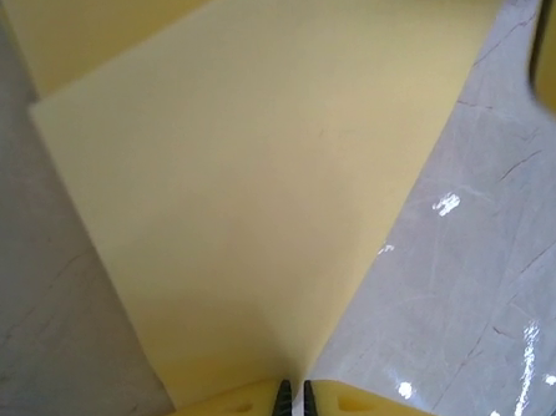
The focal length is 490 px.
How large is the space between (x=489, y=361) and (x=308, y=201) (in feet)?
0.34

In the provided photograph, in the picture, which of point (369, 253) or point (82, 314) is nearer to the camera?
point (82, 314)

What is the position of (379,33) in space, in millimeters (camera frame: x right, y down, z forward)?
(16, -28, 79)

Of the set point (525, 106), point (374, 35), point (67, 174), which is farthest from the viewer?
point (525, 106)

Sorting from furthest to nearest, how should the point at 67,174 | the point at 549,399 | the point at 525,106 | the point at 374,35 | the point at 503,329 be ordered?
1. the point at 549,399
2. the point at 503,329
3. the point at 525,106
4. the point at 374,35
5. the point at 67,174

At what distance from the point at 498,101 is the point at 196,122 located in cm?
7.3

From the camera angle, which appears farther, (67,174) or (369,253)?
(369,253)

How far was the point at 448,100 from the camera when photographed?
9.5 centimetres

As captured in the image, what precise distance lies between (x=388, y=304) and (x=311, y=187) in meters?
0.04

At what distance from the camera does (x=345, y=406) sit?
0.255 feet

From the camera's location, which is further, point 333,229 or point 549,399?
point 549,399

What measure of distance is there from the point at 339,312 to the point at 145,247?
0.147 ft

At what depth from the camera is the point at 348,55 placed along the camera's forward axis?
77 millimetres

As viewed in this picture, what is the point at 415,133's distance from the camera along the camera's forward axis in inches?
3.65

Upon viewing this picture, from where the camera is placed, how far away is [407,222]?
10.0 centimetres

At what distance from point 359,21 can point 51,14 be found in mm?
45

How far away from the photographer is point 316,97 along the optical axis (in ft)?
0.25

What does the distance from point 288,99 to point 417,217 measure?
0.04 meters

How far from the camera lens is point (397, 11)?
0.08 meters

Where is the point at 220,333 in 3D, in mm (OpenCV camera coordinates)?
(-9, 20, 78)

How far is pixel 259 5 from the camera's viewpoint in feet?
0.21

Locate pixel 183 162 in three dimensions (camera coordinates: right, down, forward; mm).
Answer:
(-12, -6, 65)

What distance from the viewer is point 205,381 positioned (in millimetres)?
79
